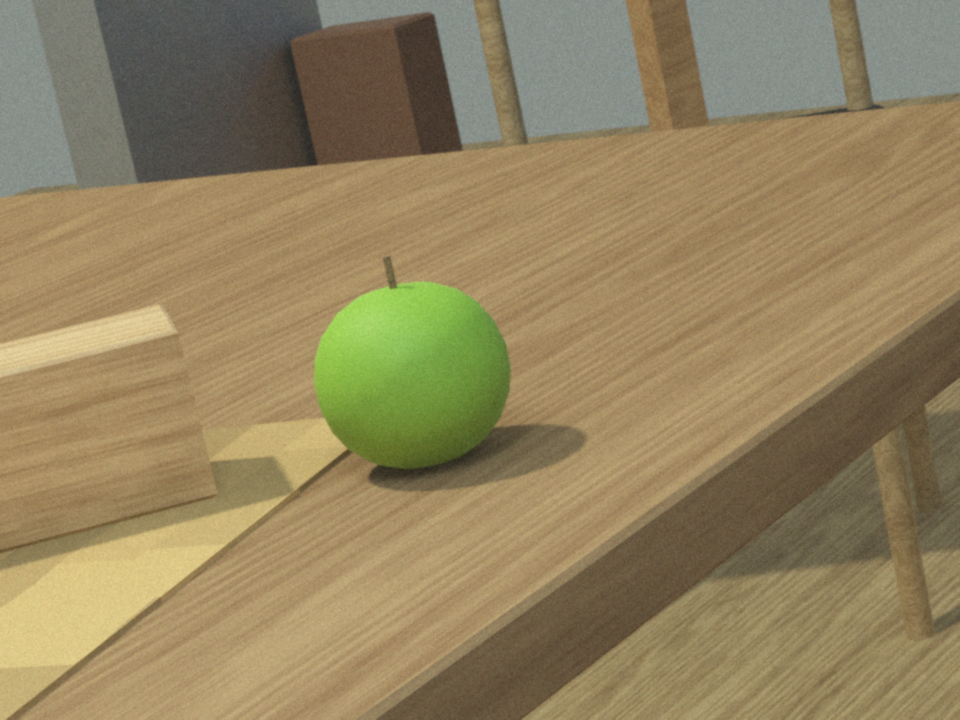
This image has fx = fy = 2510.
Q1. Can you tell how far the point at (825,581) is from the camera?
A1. 2.6 m

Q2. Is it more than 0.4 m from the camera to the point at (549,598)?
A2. yes

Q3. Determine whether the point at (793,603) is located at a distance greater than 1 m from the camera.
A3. yes

